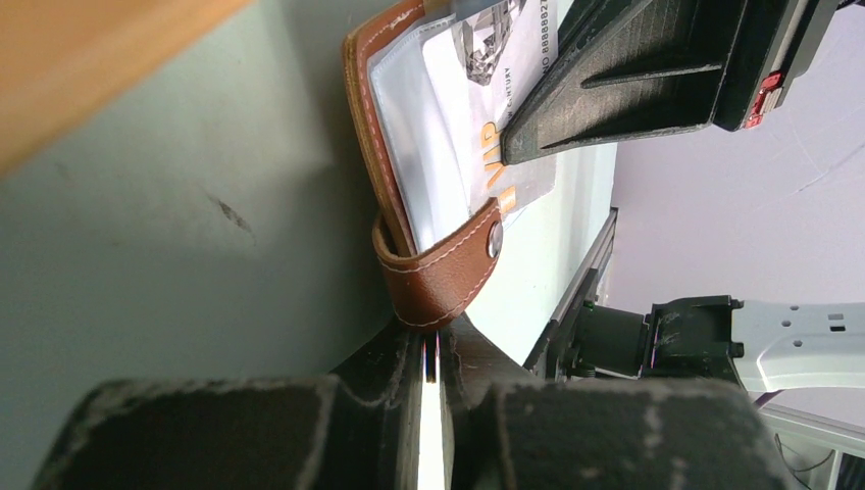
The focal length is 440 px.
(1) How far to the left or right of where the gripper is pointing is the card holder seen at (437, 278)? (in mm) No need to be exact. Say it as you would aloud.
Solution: Two millimetres to the right.
